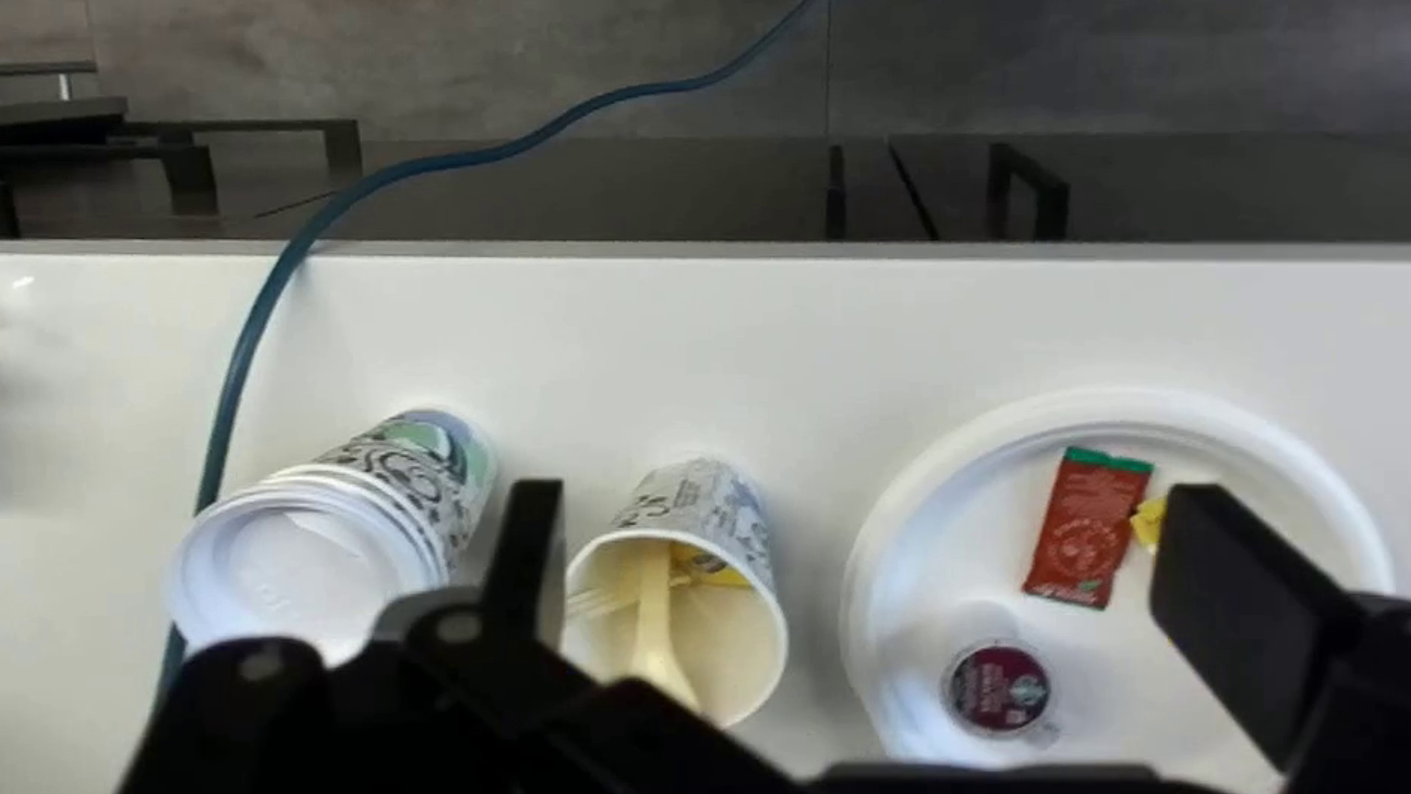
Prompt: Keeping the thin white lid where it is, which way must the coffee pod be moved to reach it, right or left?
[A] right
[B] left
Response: [B]

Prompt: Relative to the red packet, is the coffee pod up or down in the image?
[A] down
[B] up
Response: [A]

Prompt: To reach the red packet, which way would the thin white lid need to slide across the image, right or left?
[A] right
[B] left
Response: [A]

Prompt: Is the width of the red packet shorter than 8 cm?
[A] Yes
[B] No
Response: [A]

